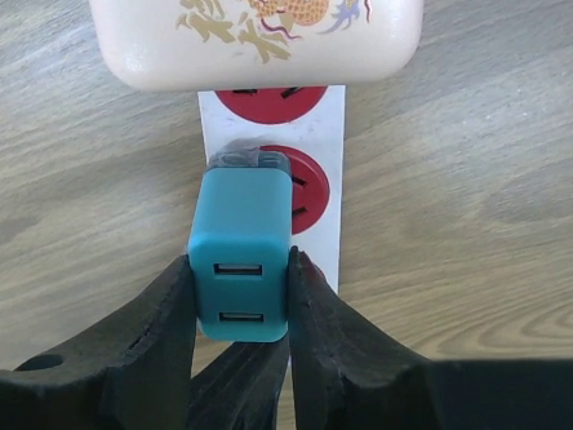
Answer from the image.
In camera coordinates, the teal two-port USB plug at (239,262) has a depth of 13 cm.
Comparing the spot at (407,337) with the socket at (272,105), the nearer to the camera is the socket at (272,105).
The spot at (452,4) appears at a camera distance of 18 cm.
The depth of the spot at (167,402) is 9 cm.
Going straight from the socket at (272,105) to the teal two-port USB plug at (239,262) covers 6 cm.
